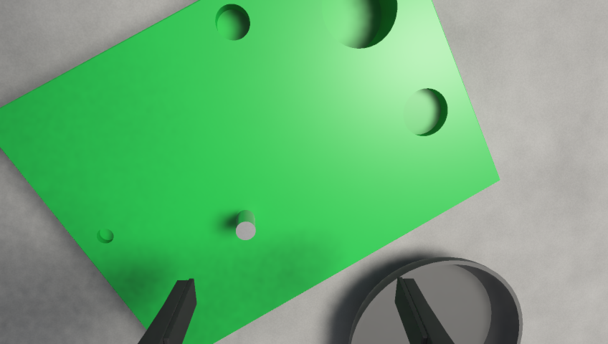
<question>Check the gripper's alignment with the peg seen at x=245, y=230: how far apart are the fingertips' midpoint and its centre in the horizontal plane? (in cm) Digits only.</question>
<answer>2.3</answer>
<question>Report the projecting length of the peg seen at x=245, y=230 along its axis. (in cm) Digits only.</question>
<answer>1.5</answer>
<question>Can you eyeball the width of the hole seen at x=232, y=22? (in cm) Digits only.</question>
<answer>1.4</answer>
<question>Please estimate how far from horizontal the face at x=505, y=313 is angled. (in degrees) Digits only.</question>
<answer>64</answer>
